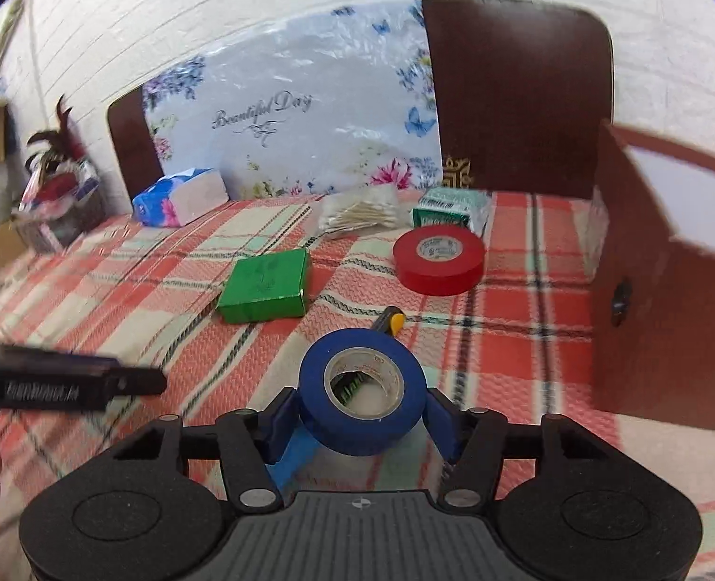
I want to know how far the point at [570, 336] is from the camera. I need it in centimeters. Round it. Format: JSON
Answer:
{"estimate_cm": 19}
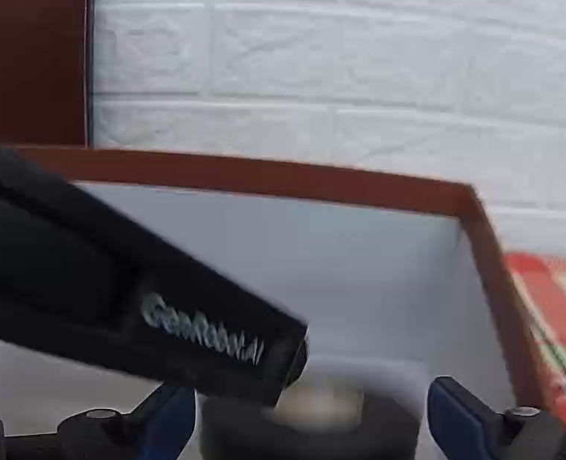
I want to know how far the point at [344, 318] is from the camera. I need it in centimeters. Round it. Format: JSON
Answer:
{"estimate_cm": 27}
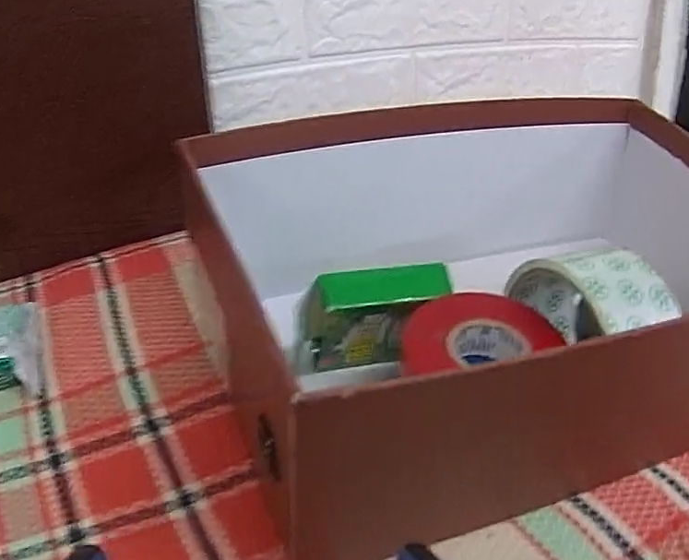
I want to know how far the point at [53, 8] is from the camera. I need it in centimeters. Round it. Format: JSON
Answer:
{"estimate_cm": 37}
